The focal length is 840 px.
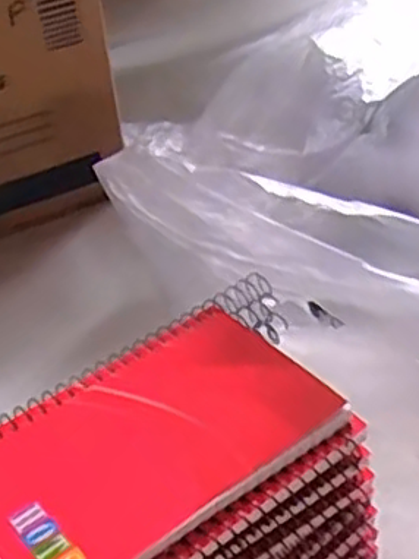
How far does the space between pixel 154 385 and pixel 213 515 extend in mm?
65

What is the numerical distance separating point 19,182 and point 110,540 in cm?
42.8

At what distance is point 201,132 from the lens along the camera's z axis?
0.578 m

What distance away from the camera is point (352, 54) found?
0.531m

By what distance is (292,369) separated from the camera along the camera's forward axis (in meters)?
0.340

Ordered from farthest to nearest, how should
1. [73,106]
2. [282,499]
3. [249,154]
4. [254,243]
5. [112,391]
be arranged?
[73,106], [249,154], [254,243], [112,391], [282,499]

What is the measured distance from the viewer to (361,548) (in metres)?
0.357

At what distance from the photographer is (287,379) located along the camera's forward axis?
338 millimetres

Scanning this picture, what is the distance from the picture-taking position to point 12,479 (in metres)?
0.301

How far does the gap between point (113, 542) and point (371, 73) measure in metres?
0.343

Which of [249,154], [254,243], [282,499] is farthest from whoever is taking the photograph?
[249,154]

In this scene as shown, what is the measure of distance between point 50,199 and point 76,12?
0.153 meters

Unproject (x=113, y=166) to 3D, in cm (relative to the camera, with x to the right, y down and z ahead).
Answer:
(-6.3, -7.4, 54.4)

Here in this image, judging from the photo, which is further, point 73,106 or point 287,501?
point 73,106

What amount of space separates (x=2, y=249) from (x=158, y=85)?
34.0 centimetres

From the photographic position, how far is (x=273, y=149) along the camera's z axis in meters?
0.543

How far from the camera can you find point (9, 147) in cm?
63.8

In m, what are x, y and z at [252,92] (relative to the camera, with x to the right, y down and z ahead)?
(0.031, -0.134, 0.595)

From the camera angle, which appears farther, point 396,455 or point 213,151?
point 213,151

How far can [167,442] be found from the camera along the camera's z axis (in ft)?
1.043

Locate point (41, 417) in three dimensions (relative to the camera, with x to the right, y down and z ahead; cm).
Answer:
(-6.5, 5.3, 32.7)

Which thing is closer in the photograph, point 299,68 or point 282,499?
point 282,499

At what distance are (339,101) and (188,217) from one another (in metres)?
0.116
